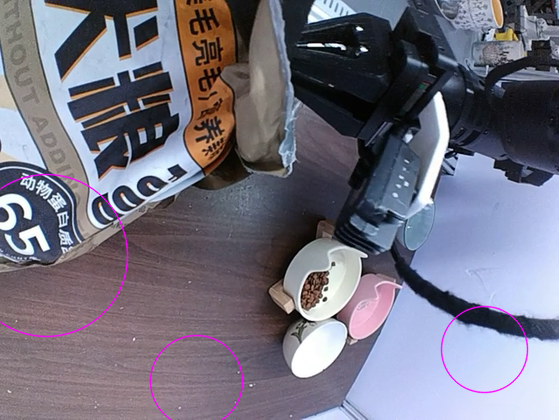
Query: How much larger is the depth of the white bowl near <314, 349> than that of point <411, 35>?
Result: 13.8 inches.
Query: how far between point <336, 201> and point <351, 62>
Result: 13.1 inches.
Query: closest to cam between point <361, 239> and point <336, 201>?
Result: Point <361, 239>.
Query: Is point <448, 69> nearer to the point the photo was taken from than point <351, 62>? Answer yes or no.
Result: Yes.
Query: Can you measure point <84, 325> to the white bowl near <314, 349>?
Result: 14.5 inches.
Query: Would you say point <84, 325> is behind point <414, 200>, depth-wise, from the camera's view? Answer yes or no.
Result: Yes.
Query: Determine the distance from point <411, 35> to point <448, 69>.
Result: 1.1 inches.
